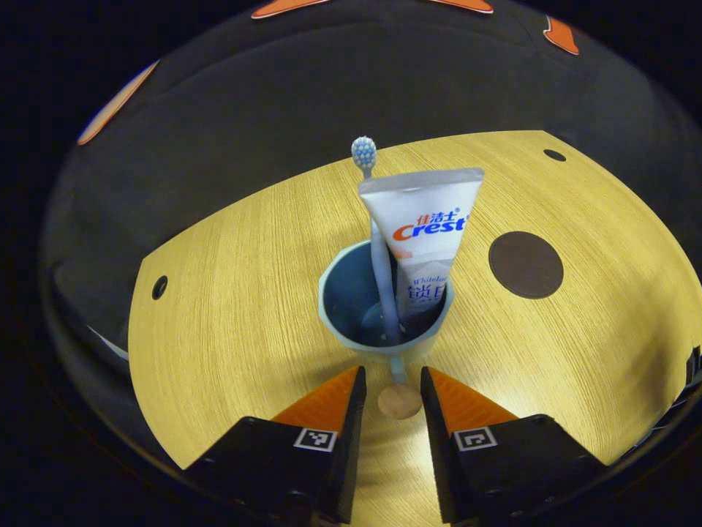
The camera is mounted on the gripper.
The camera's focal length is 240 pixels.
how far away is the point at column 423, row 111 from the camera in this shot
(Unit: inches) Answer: 12.8 in
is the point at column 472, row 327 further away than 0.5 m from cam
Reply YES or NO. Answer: NO
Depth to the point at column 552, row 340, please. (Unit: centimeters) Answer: 17.1 cm
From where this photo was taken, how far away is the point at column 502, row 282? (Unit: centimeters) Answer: 22.4 cm
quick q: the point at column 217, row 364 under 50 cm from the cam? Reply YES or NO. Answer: YES
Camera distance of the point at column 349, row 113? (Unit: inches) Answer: 12.0 in
